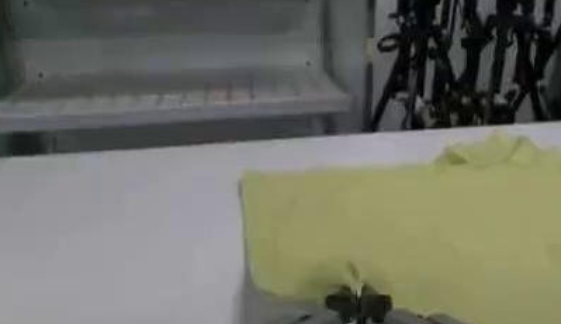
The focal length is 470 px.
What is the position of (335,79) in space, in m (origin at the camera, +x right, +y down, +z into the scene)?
(0.160, -0.232, 1.326)

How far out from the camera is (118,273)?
0.419 metres

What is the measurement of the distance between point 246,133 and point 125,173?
36.07 inches

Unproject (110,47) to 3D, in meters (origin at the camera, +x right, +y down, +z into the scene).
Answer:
(-0.495, -0.335, 1.445)

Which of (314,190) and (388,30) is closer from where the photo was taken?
(314,190)

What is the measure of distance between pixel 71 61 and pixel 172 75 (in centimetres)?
29.7

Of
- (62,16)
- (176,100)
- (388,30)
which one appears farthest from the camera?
(388,30)

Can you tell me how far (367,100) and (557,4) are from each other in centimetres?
92.5

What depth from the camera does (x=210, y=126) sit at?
1.507 meters

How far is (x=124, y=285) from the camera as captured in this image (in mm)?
403

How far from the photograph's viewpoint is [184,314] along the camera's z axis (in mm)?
363

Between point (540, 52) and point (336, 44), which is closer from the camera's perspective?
point (336, 44)

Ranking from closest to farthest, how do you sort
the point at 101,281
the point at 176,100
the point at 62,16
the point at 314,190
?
1. the point at 101,281
2. the point at 314,190
3. the point at 176,100
4. the point at 62,16

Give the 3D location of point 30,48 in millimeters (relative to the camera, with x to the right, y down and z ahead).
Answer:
(-709, -321, 1423)

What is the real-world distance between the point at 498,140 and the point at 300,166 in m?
0.311

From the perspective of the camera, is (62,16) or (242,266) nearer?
(242,266)

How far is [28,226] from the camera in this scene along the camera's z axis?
50.8cm

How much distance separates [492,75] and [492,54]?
0.078 m

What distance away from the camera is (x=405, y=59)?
1.384 metres

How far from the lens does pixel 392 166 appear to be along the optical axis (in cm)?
58.2

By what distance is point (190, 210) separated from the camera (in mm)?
522

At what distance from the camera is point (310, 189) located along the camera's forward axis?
1.718ft

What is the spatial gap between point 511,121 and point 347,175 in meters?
1.108
